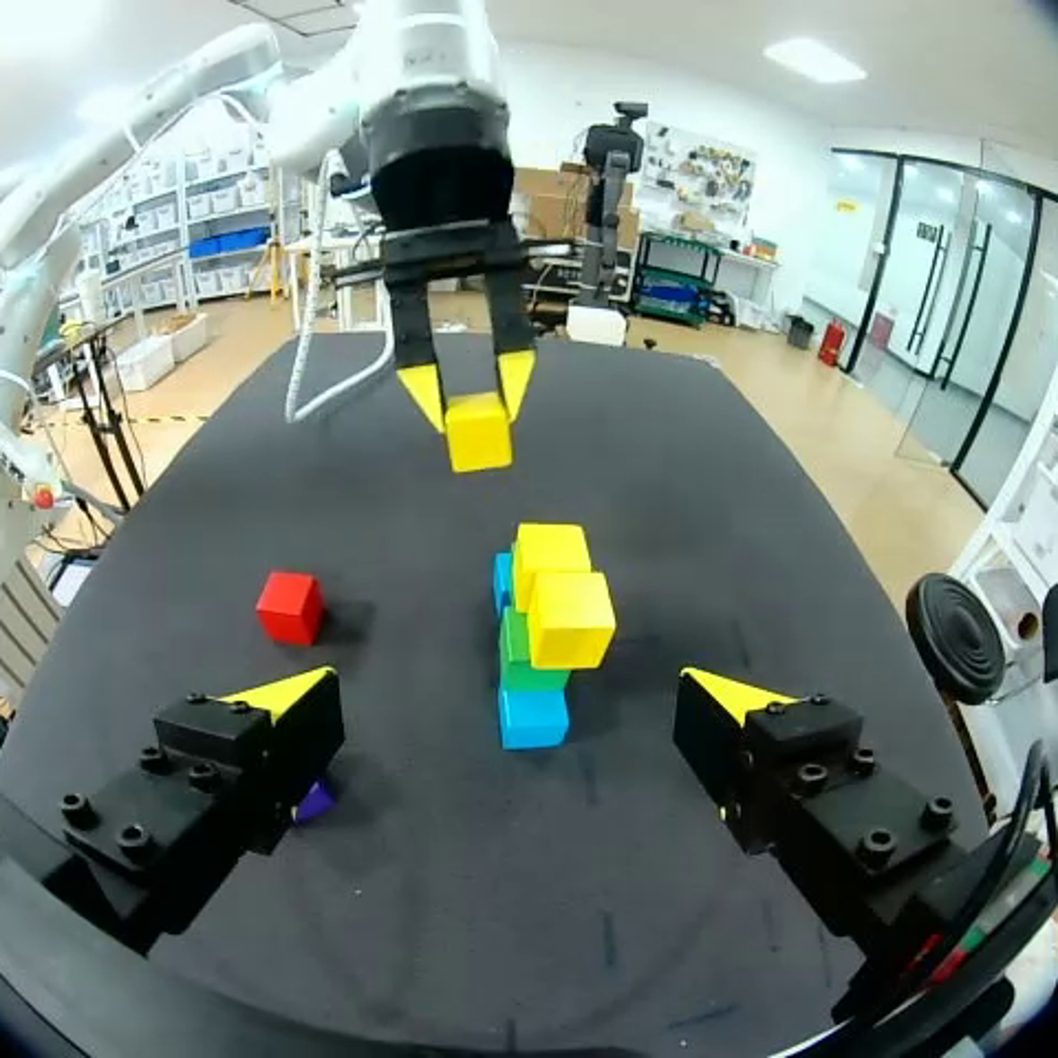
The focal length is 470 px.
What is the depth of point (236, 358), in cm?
243.6
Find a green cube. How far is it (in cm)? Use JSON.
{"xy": [519, 677], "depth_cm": 20.4}
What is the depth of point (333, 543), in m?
0.315
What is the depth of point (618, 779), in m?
0.207
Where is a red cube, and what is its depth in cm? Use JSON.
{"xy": [287, 607], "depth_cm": 23.3}
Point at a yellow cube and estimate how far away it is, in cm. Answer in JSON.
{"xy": [571, 607], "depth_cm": 18.1}
